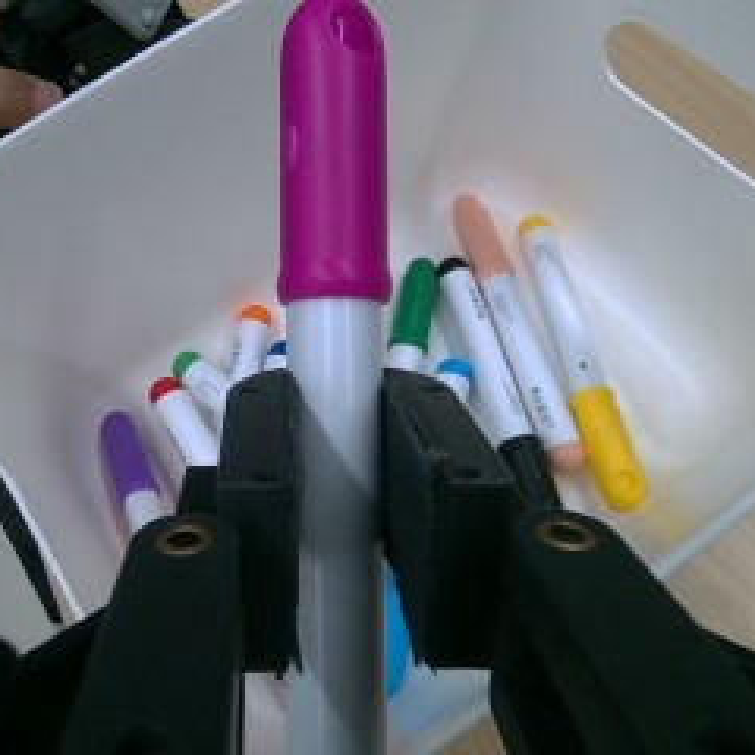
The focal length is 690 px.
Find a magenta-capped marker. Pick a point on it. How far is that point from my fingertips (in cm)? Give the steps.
Where the fingertips would meet: at (333, 417), depth ≈ 11.2 cm
Magenta-capped marker: at (331, 64), depth ≈ 10.3 cm
Forward = object depth - fingertip depth = 10.3 - 11.2 = -0.9 cm
Right of the fingertips ≈ -0.1 cm
Down from the fingertips ≈ -5.4 cm
Total distance = √(forward² + right² + down²) = √((-0.9)² + (-0.1)² + (-5.4)²) = 5.5 cm
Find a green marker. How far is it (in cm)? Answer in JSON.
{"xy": [416, 297], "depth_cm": 30.4}
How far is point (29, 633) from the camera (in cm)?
15.5
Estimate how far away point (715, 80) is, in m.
0.35
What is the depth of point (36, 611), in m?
0.17
